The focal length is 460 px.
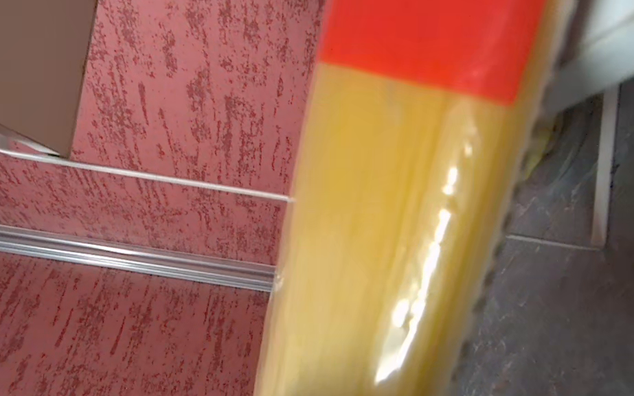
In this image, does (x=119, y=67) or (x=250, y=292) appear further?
(x=250, y=292)

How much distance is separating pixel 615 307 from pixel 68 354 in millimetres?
766

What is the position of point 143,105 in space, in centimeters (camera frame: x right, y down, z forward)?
(-20.6, -10.2, 56.1)

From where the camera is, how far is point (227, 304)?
0.83 meters

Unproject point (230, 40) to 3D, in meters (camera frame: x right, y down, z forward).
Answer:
(-0.088, -0.149, 0.481)

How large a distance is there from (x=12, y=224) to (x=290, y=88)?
0.59 metres

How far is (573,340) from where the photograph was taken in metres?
0.30

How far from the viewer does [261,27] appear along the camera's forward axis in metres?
0.47

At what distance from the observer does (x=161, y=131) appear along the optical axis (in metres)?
0.59

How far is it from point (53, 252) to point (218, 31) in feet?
1.83

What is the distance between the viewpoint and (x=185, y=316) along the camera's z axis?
0.81 metres

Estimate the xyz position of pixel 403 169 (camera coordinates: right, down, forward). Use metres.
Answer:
(0.012, -0.004, 0.066)

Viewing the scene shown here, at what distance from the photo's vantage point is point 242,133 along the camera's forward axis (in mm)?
585

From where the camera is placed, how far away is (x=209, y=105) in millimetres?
553

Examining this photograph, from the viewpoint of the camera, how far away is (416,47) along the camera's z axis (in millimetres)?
66

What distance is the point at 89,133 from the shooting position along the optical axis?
0.61 meters

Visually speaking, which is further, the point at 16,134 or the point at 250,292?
the point at 250,292

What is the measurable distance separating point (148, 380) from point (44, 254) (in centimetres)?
28.8

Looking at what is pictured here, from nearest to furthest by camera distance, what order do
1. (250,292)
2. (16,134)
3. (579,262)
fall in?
(16,134)
(579,262)
(250,292)

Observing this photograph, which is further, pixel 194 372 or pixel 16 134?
pixel 194 372

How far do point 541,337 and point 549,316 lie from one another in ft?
0.05

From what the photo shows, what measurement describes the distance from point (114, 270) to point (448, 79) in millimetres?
871

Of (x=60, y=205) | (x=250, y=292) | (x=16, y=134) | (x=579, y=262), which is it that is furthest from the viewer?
(x=250, y=292)
